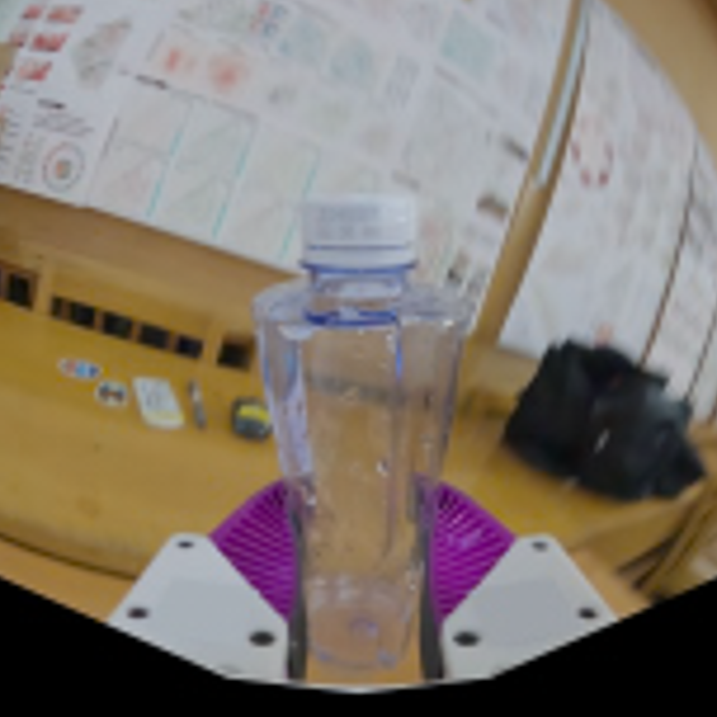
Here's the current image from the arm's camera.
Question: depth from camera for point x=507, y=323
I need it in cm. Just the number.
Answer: 94.7

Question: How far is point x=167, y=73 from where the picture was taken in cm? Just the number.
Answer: 50.9

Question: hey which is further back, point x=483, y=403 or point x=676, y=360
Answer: point x=676, y=360

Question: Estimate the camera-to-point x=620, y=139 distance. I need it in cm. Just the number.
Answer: 92.0

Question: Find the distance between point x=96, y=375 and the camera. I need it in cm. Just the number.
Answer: 47.9

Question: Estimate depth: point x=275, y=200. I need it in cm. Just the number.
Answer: 66.4

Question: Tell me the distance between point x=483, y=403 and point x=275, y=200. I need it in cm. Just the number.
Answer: 68.8

